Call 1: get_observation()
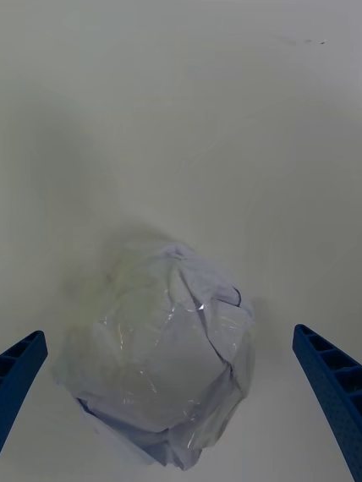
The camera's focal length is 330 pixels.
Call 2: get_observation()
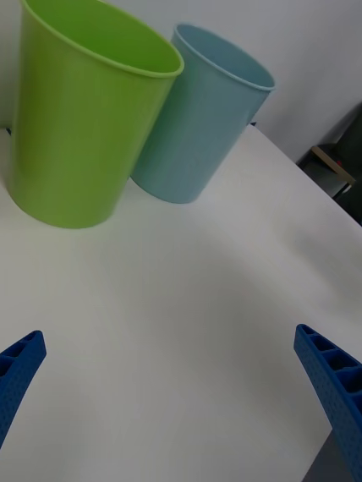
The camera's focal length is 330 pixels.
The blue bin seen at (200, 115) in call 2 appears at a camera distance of 0.452 metres.
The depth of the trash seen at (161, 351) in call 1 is 0.098 metres.
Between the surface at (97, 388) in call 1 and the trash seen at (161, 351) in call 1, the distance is 0.023 metres.
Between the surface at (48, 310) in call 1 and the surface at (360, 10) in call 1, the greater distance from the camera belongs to the surface at (360, 10) in call 1.
